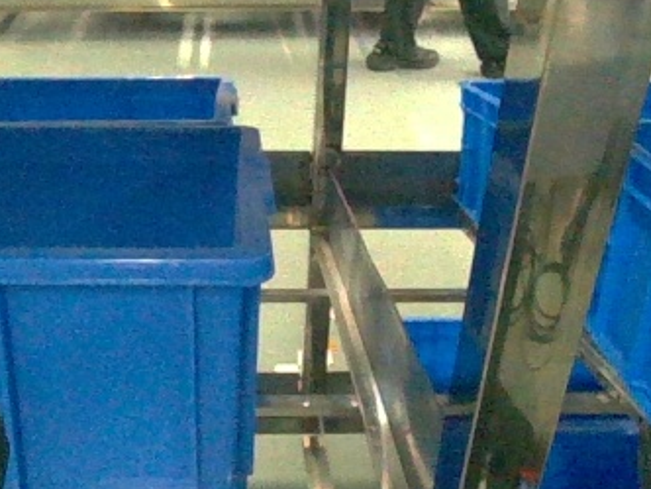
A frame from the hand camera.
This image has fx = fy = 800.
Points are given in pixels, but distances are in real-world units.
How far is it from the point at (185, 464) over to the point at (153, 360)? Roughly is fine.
3 inches.
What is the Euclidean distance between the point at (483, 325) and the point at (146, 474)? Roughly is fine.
9 inches.
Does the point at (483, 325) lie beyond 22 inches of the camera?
No.
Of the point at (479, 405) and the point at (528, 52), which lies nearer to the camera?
The point at (528, 52).
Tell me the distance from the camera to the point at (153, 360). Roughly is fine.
16 inches.
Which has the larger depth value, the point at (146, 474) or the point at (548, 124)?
The point at (146, 474).
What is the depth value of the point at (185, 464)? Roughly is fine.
17 inches.
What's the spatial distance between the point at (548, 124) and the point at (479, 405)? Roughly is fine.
5 inches.
